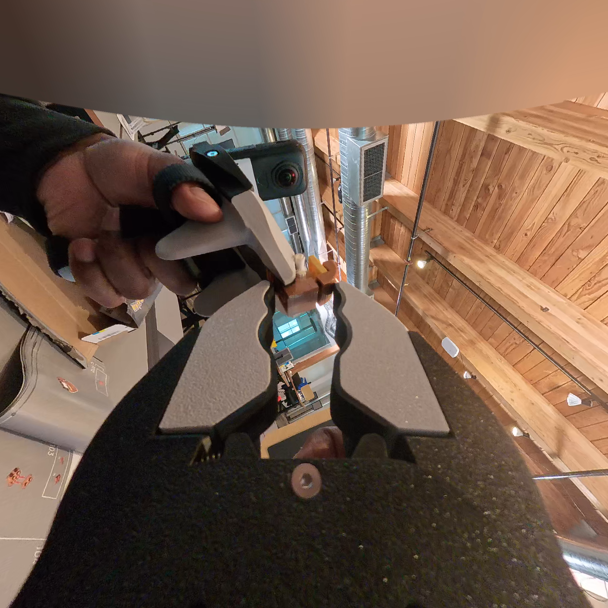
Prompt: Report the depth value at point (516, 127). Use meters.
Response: 1.67

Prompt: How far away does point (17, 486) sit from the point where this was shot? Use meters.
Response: 0.26

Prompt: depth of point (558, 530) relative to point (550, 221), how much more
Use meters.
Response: 1.19

